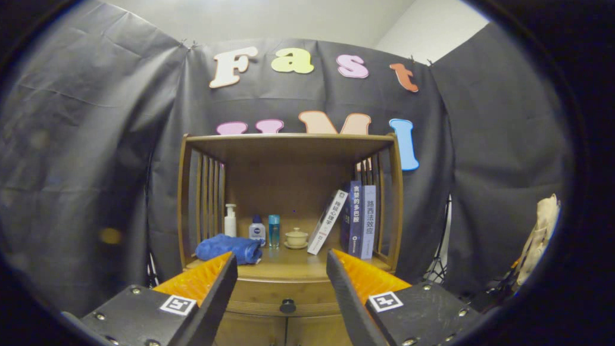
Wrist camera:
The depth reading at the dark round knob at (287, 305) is 33.5 cm.
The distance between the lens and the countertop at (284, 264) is 48.4 cm.
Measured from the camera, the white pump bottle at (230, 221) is 63.2 cm away.
